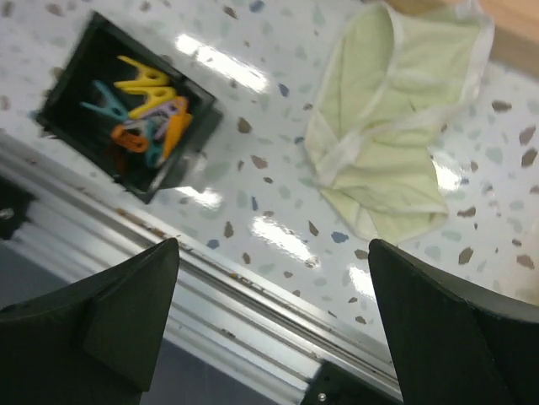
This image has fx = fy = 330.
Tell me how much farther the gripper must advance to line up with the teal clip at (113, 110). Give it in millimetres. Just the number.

240

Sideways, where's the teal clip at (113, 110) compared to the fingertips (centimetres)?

left by 18.3

